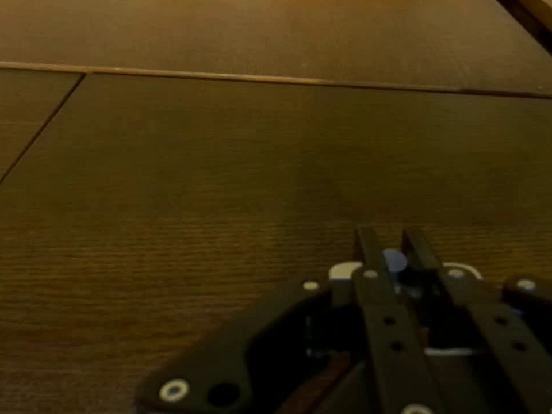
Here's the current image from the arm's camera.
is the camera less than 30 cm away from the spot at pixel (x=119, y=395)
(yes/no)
yes
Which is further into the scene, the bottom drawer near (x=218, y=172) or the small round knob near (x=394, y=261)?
the bottom drawer
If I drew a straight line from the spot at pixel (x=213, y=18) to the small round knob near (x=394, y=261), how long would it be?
29.2 cm
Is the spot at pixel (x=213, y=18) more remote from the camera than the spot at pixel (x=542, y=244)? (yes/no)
yes
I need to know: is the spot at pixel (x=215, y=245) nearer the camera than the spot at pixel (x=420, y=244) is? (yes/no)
no
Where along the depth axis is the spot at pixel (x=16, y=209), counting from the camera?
19.1 cm
